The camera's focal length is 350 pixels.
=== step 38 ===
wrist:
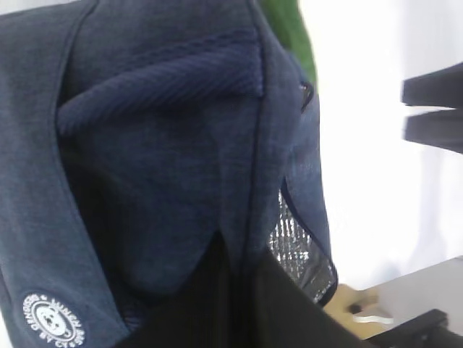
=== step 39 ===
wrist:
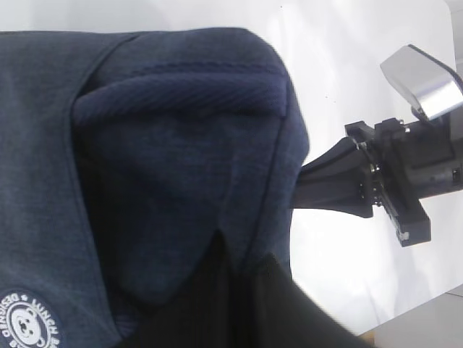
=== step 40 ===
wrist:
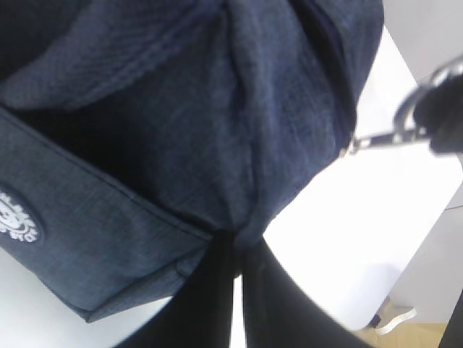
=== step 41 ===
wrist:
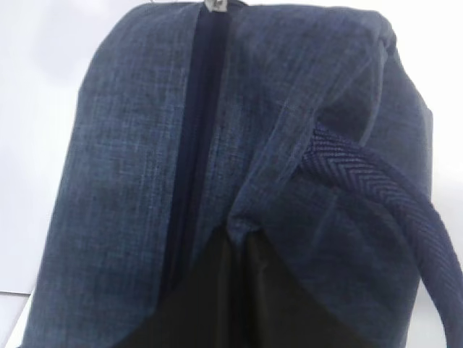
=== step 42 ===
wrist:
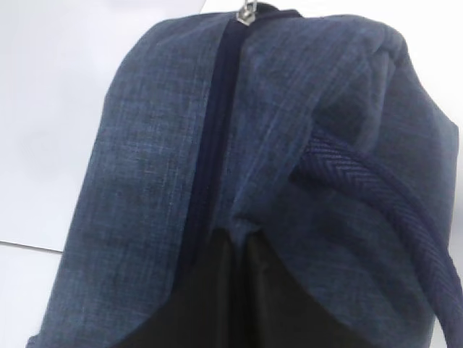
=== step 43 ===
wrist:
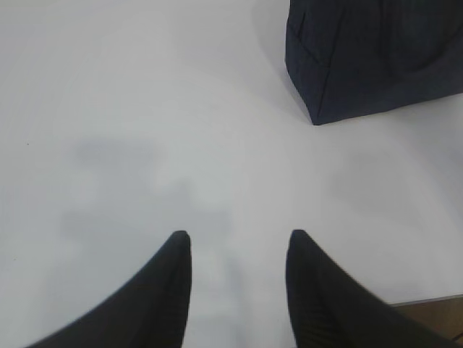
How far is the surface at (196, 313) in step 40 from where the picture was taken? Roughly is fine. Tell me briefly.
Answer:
7 centimetres.
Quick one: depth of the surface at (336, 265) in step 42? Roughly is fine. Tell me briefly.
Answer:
12 centimetres from the camera.
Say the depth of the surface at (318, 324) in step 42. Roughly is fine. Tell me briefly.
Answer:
7 centimetres, roughly.
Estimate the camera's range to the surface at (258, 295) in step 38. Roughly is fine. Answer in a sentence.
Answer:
Its depth is about 8 centimetres.
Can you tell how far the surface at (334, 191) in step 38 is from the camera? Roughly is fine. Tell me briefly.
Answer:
Approximately 48 centimetres.
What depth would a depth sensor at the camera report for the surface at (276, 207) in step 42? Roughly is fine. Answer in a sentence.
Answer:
The depth is 12 centimetres.
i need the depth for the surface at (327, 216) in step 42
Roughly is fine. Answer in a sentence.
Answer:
The surface at (327, 216) in step 42 sits about 12 centimetres away.
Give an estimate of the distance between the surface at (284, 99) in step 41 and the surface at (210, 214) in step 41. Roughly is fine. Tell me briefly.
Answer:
Close to 4 centimetres.
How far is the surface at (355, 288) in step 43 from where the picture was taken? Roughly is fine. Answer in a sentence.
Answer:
Its depth is about 8 centimetres.
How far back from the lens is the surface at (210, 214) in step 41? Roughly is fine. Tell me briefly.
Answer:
11 centimetres, roughly.
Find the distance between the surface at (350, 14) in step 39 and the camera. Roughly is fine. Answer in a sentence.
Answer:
It's about 60 centimetres away.
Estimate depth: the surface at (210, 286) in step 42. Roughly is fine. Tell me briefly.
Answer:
8 centimetres, roughly.
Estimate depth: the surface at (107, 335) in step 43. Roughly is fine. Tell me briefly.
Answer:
Approximately 6 centimetres.
